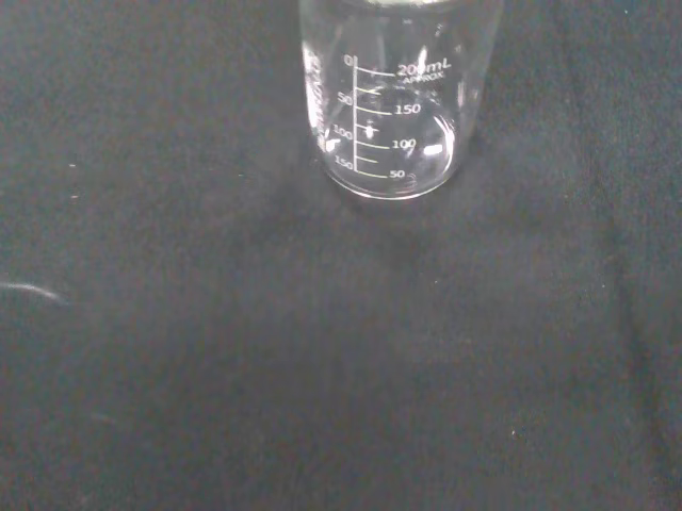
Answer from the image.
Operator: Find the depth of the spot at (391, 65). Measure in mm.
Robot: 207mm
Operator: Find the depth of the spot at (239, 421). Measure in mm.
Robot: 218mm
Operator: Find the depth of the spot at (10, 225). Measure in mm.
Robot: 259mm
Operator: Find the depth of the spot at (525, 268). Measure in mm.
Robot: 243mm
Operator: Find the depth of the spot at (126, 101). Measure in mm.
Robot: 289mm
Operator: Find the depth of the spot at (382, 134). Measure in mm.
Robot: 234mm
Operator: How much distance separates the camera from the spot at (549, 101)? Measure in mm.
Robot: 282mm
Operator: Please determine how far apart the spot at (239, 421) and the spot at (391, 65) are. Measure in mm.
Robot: 127mm
